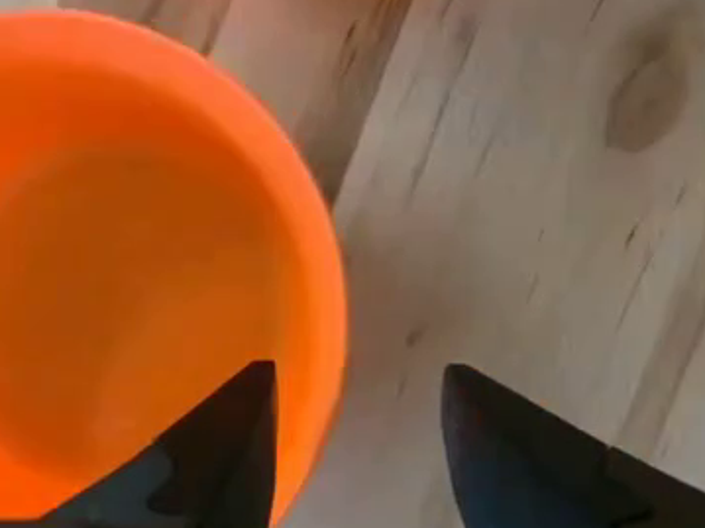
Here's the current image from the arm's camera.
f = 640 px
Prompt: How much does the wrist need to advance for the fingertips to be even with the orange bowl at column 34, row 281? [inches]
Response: 2.2 inches

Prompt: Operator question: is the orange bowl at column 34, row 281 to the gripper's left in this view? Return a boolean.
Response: true

